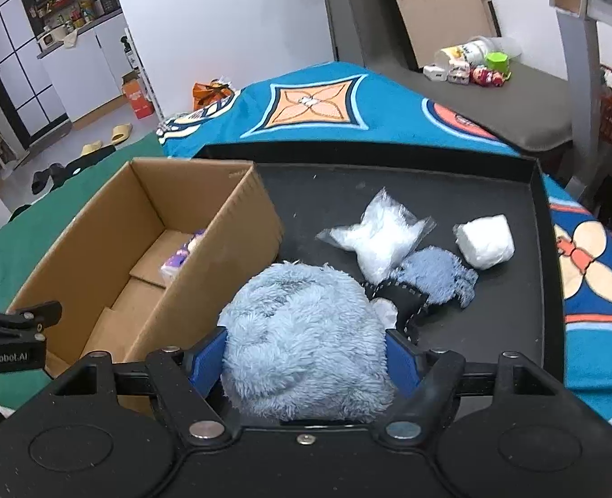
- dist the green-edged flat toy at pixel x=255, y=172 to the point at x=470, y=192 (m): can't see any green-edged flat toy
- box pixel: x=216, y=243
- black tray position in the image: x=498, y=315
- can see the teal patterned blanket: yes
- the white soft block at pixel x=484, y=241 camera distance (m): 0.228
